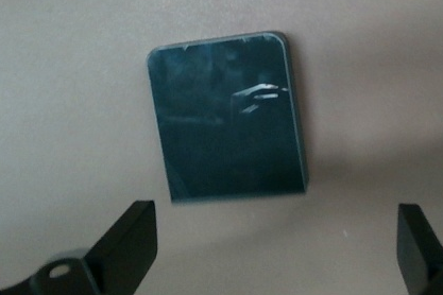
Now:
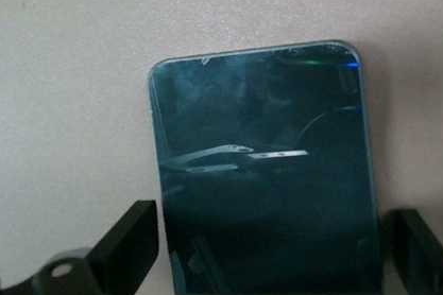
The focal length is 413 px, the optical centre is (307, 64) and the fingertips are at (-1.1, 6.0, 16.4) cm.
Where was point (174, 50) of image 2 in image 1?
[162, 40]
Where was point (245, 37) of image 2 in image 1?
[211, 30]
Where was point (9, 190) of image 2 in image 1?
[47, 143]
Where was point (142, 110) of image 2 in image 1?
[143, 82]
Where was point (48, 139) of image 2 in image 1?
[74, 106]
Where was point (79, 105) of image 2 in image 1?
[95, 81]
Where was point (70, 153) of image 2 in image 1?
[91, 114]
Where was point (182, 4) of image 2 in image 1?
[166, 8]
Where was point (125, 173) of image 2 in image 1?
[132, 126]
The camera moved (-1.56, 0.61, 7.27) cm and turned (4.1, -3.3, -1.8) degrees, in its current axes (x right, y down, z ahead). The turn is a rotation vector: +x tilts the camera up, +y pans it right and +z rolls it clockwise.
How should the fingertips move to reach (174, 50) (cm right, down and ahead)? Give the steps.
Same point in image 1: (162, 40)
Lens distortion: small
With the camera's turn undone = (162, 40) rotated by (-4.1, 3.3, 1.8) degrees = (189, 66)
Parallax in y = 66 - 50 = 16 px
Pixels from centre = 66 - 64 = 2 px
Depth = (focal length * move down - pixels from centre * move ahead) / parallax = (413 * 0.61 - 2 * 7.27) / 16 = (251.93 - 14.54) / 16 = 237.39 / 16 = 14.8 cm
Right of the camera = (x - centre x) * depth / focal length = (174 - 307) * 14.8 / 413 = -4.8 cm
Down from the camera = (y - centre y) * depth / focal length = (50 - 64) * 14.8 / 413 = -0.5 cm
Offset = (right, down, depth) - fingertips = (-4.8, -0.5, 14.8) - (-1.1, 6.0, 16.4) = (-3.7, -6.5, -1.6) cm
Would the fingertips close on that exact spot? no
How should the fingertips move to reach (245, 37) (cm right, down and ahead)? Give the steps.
Same point in image 1: (211, 30)
Lens distortion: small
With the camera's turn undone = (211, 30) rotated by (-4.1, 3.3, 1.8) degrees = (237, 57)
Parallax in y = 57 - 37 = 20 px
Pixels from centre = 57 - 64 = -7 px
Depth = (focal length * move down - pixels from centre * move ahead) / parallax = (413 * 0.61 - (-7) * 7.27) / 20 = (251.93 - (-50.89)) / 20 = 302.82 / 20 = 15.1 cm
Right of the camera = (x - centre x) * depth / focal length = (245 - 307) * 15.1 / 413 = -2.3 cm
Down from the camera = (y - centre y) * depth / focal length = (37 - 64) * 15.1 / 413 = -1.0 cm
Offset = (right, down, depth) - fingertips = (-2.3, -1.0, 15.1) - (-1.1, 6.0, 16.4) = (-1.2, -7.0, -1.3) cm
Would the fingertips close on that exact spot? no
